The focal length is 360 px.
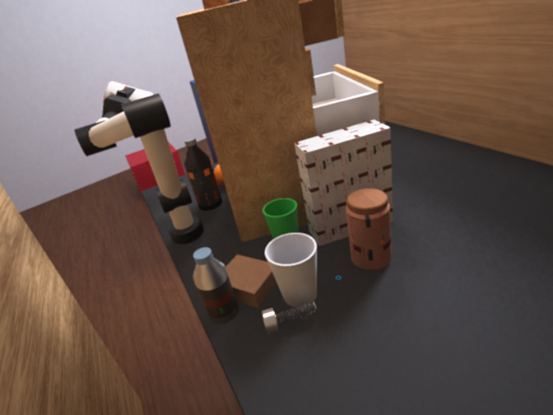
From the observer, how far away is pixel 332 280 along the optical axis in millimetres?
681

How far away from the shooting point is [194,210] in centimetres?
101.3

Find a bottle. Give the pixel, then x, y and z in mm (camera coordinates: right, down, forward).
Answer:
[214, 287], at (-103, 132, 596)

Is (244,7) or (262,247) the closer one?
(244,7)

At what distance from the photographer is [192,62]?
2.092ft

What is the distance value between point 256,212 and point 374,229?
0.918 feet

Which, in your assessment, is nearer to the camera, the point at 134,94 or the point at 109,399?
the point at 134,94

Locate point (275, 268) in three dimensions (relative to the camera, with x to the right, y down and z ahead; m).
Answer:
(-0.003, 0.100, 0.593)

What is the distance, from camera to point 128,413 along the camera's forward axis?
1.289 meters

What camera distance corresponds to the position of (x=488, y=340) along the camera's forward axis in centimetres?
52.4

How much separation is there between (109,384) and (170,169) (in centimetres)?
89.0

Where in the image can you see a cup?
[284, 221]

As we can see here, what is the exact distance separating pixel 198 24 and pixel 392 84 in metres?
0.800

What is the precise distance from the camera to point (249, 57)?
0.652 m

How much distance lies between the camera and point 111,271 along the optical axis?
242.2cm

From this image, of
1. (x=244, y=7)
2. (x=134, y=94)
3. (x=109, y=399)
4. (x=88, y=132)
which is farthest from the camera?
(x=109, y=399)

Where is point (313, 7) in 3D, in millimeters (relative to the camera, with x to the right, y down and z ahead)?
(64, -351, 644)

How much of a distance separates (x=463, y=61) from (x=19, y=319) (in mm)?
1234

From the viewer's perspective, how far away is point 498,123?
948mm
